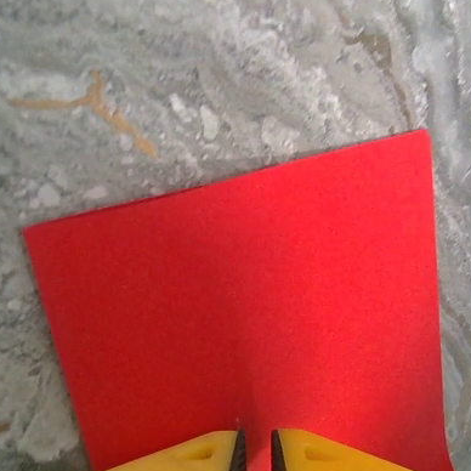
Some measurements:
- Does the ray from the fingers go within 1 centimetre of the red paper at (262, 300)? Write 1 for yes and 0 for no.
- 0
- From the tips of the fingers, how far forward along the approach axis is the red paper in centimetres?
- Approximately 1.2 centimetres.
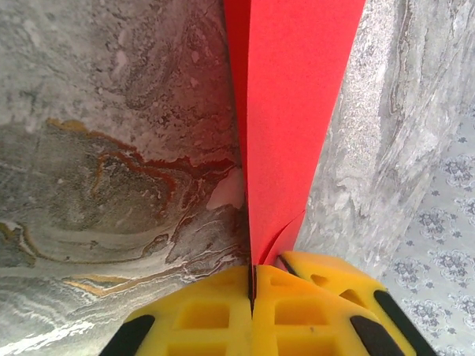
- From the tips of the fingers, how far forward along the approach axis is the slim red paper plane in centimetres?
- Approximately 4.7 centimetres.
